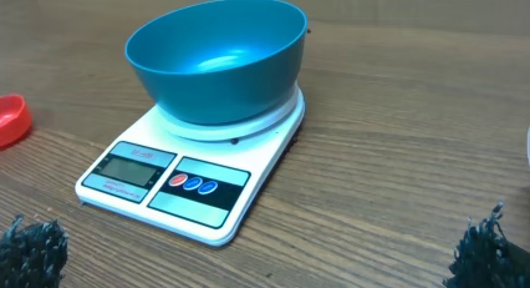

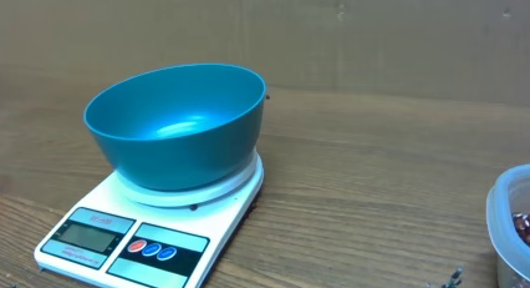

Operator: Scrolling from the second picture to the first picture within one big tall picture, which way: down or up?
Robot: Down.
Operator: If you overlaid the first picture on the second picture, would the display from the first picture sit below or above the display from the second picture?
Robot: Above.
